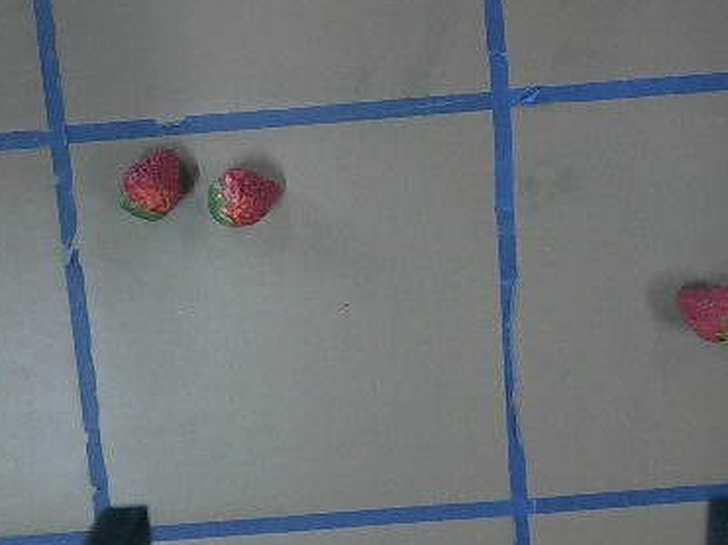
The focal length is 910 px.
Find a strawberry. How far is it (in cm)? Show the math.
Position in the image: (715, 308)
Edge pixels: (711, 285), (711, 342)
Size in pixels = 342 - 285 = 57 px
Actual size ≈ 3.1 cm
Distance = focal length · actual size / size in pixels = 910 · 3.1 / 57 = 49.5 cm
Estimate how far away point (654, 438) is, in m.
0.526
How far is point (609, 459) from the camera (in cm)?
52.8
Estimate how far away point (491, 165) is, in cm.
50.4
